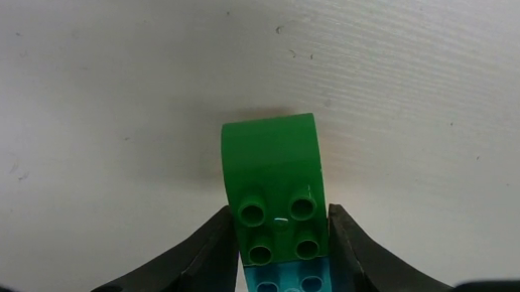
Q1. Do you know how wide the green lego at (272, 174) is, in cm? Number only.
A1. 3.1

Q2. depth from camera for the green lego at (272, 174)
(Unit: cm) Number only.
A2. 12.8

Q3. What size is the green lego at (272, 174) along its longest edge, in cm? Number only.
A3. 5.0

